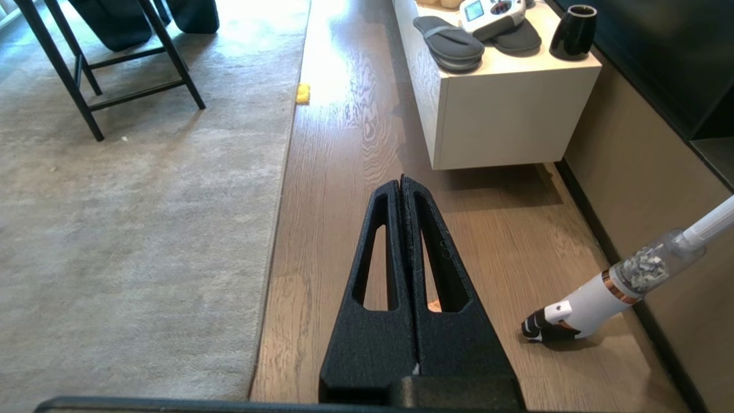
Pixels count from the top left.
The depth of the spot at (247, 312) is 924 mm.
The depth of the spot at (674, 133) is 743 mm.
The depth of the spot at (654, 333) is 821 mm.
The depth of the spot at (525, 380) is 803 mm.
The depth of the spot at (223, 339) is 881 mm.
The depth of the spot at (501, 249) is 1023 mm.
